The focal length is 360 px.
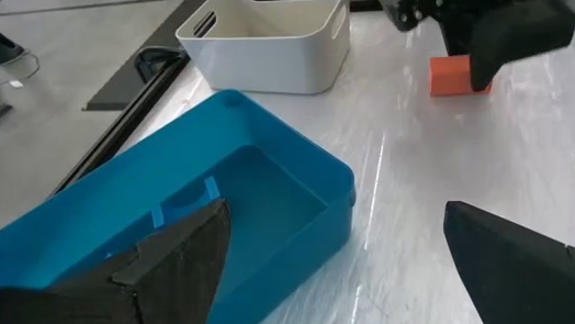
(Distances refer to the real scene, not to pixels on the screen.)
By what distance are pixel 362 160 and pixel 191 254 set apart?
0.911 feet

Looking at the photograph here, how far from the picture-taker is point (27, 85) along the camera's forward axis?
2.791 metres

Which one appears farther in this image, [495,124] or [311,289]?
[495,124]

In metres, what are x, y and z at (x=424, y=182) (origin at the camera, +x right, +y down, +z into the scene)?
(0.120, 0.018, 0.307)

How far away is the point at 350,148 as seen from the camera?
0.353 m

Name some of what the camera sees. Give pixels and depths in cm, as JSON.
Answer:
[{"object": "blue bin", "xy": [271, 205], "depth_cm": 33.1}]

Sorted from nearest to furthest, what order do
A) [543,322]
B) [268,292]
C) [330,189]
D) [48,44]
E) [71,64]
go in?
1. [543,322]
2. [268,292]
3. [330,189]
4. [71,64]
5. [48,44]

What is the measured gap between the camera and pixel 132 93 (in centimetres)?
231.1

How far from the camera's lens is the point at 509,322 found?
76 millimetres

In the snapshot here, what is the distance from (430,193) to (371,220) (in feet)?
0.184

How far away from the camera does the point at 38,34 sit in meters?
3.441

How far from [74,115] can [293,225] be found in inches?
96.40

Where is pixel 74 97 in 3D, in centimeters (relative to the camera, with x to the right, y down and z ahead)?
(-145.3, -44.4, 248.4)

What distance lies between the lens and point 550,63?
361 mm

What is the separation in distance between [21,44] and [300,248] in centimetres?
414.8

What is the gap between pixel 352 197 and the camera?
0.812ft

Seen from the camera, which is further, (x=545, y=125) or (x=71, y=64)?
(x=71, y=64)

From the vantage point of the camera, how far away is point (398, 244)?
0.276 metres
